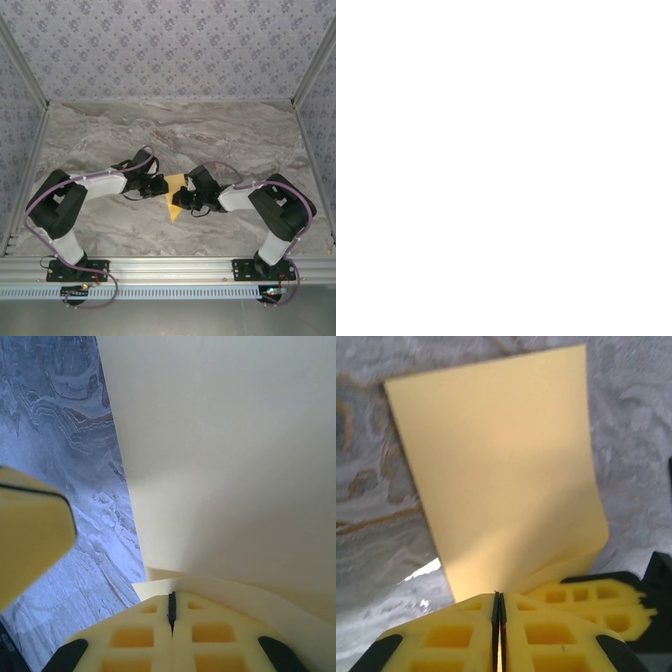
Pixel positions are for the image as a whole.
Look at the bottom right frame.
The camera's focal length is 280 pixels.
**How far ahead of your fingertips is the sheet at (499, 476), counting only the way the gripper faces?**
about 40 millimetres

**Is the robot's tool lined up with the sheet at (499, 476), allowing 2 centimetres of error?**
no

